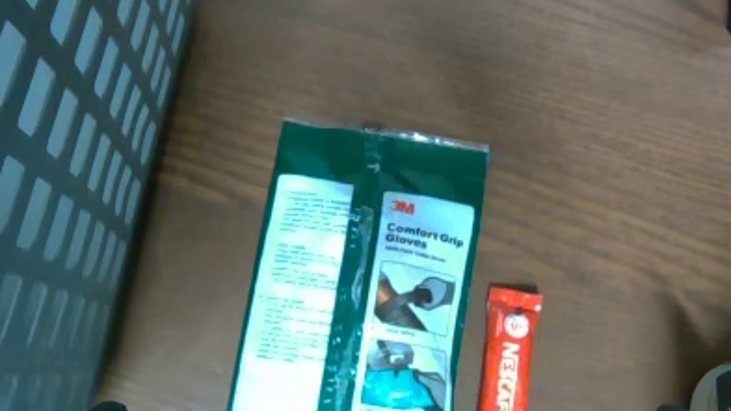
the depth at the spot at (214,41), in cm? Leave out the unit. 42.8
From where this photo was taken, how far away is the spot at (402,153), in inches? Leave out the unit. 15.9
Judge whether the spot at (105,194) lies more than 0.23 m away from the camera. Yep
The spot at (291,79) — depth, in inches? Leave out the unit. 16.6
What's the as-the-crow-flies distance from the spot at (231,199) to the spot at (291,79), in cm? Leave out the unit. 9.4
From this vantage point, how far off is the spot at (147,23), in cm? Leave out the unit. 30.8
